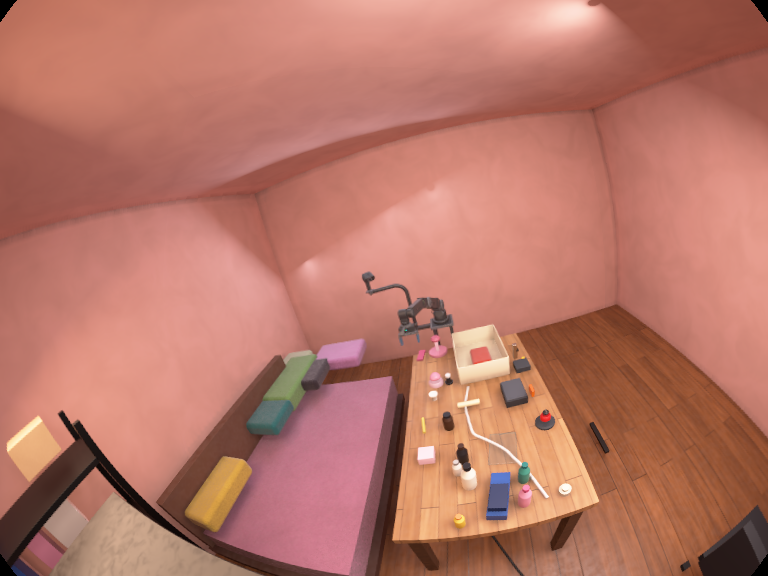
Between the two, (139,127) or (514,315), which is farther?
(514,315)

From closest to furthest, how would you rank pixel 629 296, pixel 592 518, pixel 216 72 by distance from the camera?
pixel 216 72
pixel 592 518
pixel 629 296

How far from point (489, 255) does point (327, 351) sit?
2129mm

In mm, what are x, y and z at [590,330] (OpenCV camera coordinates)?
(2499, 514, 2743)

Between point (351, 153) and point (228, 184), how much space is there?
1362mm

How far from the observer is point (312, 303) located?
3571mm

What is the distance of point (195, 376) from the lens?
6.023ft

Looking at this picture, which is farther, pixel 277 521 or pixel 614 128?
pixel 614 128

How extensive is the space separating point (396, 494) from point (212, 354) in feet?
6.208

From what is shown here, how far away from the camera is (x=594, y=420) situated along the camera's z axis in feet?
5.418

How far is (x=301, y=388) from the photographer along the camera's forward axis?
247.7 centimetres

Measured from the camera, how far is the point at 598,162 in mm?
2477

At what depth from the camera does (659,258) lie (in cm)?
192.8

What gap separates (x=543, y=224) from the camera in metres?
2.851

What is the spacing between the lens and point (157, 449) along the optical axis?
1.257m

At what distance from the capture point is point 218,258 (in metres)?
2.418

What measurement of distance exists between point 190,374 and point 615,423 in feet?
11.169

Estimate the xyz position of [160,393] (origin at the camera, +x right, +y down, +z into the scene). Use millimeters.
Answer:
(-1592, 752, 1460)

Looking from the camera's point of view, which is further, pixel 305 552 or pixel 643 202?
pixel 643 202

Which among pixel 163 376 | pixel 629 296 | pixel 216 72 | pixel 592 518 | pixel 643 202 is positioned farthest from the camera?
pixel 629 296

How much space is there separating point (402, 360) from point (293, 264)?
186.6 cm

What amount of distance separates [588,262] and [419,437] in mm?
3038

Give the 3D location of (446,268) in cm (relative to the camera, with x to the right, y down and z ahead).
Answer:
(72.1, -22.5, 318.8)
